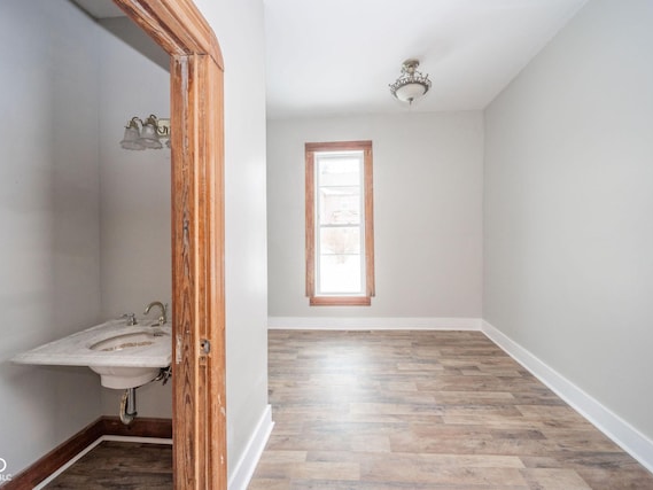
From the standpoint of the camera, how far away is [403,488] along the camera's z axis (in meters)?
1.48

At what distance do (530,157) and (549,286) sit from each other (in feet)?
3.76

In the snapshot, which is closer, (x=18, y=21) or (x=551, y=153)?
(x=18, y=21)

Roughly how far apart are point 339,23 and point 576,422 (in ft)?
10.4

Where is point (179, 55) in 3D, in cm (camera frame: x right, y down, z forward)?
(-53, -68, 112)

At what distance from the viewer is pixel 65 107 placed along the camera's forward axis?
67.2 inches

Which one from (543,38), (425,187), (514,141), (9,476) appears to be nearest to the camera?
(9,476)

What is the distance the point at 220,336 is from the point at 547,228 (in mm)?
2616

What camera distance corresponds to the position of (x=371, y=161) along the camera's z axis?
13.1 feet

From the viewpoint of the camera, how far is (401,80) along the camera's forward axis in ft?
9.64

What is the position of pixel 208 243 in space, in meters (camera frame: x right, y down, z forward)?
(-0.44, 0.00, 1.15)

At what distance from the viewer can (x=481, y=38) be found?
2.48 metres

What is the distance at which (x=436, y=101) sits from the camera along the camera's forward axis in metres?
3.64

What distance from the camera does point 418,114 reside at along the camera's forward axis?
3.95m

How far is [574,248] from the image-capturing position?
2215 mm

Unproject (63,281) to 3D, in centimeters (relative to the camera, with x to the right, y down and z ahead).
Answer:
(-144, 20, 170)

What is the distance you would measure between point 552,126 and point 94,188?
10.8 feet

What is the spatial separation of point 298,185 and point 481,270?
101 inches

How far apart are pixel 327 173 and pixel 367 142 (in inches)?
25.8

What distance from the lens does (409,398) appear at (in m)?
2.29

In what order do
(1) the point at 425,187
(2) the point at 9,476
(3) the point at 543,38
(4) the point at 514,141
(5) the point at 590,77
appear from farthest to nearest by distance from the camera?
1. (1) the point at 425,187
2. (4) the point at 514,141
3. (3) the point at 543,38
4. (5) the point at 590,77
5. (2) the point at 9,476

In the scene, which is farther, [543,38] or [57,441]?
[543,38]

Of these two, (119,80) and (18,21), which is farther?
(119,80)
